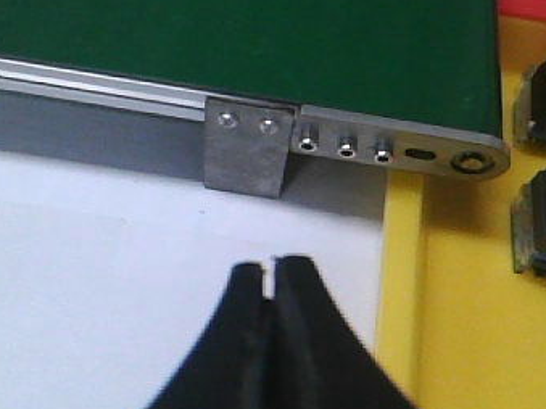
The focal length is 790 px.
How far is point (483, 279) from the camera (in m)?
0.331
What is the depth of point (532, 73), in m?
0.360
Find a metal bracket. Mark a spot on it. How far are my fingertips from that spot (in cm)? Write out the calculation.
Where the fingertips would meet: pixel (290, 322), depth ≈ 11.7 cm
Metal bracket: pixel (245, 132), depth ≈ 30.0 cm
Forward = object depth − fingertip depth = 30.0 − 11.7 = 18.3 cm
Right of the fingertips ≈ -1.2 cm
Down from the fingertips ≈ -2.1 cm
Total distance = √(forward² + right² + down²) = √(18.3² + (-1.2)² + (-2.1)²) = 18.5 cm
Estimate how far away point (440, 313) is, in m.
0.322
